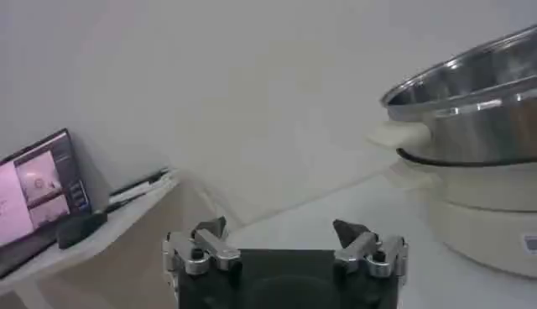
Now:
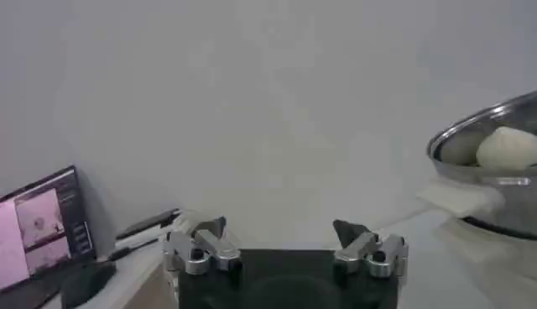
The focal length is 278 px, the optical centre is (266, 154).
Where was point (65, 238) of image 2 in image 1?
[63, 195]
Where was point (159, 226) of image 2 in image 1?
[147, 182]
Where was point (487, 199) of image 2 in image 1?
[417, 131]
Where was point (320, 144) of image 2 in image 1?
[297, 103]
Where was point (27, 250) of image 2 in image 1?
[30, 207]
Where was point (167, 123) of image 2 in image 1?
[151, 85]
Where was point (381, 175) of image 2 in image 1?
[356, 133]
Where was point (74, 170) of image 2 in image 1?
[66, 132]
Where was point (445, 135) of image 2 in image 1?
[402, 87]
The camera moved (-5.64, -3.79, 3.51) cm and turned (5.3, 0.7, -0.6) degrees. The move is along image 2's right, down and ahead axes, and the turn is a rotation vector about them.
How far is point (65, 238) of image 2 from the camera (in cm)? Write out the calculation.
Same point in image 1: (63, 195)
Lens distortion: small
Corrected for the turn = (63, 195) rotated by (-5.3, -0.7, 0.6) degrees = (53, 220)
Shift in y = 220 − 238 = -18 px
Pixels from centre = 220 − 154 = 66 px
Depth = (focal length × move down − pixels from centre × move ahead) ÷ shift = (278 × (-3.79) − 66 × 3.51) ÷ (-18) = (-1053.62 − 231.66) ÷ (-18) = -1285.28 ÷ (-18) = 71.4 cm
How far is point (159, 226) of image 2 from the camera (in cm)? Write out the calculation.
Same point in image 1: (147, 182)
Lens distortion: small
Corrected for the turn = (147, 182) rotated by (-5.3, -0.7, 0.6) degrees = (141, 207)
Shift in y = 207 − 226 = -19 px
Pixels from centre = 207 − 154 = 53 px
Depth = (focal length × move down − pixels from centre × move ahead) ÷ shift = (278 × (-3.79) − 53 × 3.51) ÷ (-19) = (-1053.62 − 186.03) ÷ (-19) = -1239.65 ÷ (-19) = 65.2 cm
